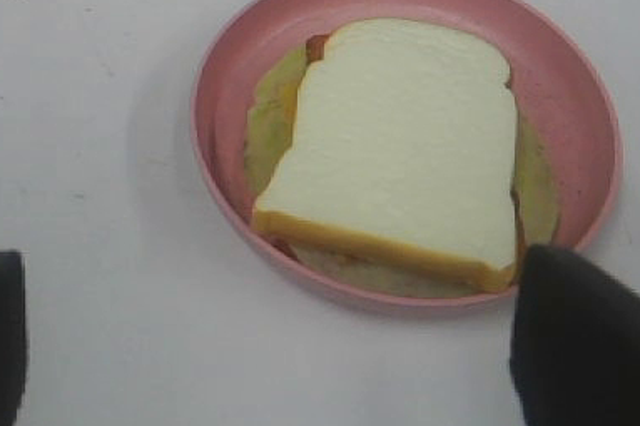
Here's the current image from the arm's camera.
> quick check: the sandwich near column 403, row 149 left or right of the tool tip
Right
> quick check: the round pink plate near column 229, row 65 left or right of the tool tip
Left
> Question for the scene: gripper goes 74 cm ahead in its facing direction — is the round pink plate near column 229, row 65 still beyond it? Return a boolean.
False
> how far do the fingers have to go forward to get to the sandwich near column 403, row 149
~23.8 cm
